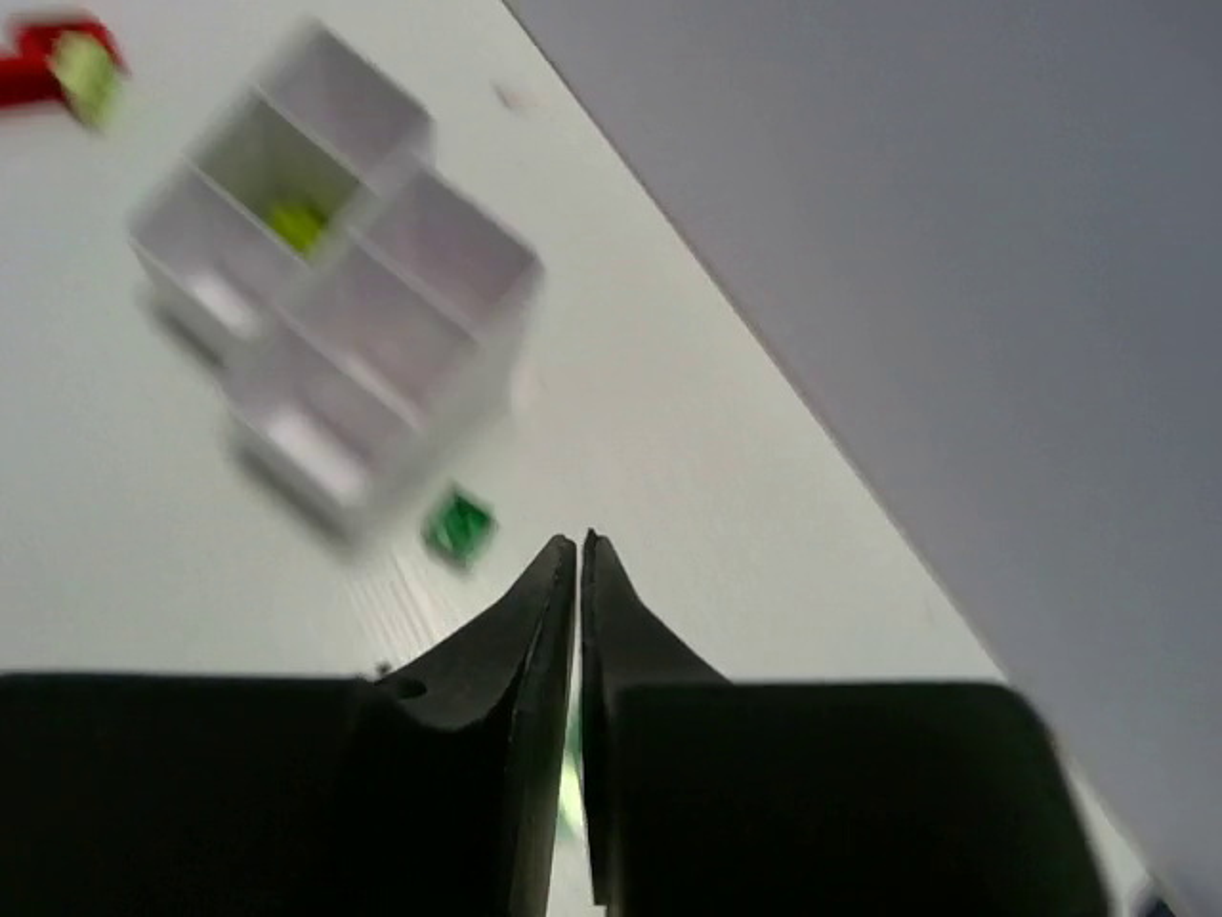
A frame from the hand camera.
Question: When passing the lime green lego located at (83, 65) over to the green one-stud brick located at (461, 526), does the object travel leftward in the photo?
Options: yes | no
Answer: no

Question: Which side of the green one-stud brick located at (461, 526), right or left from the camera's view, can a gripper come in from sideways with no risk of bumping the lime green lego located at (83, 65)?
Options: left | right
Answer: right

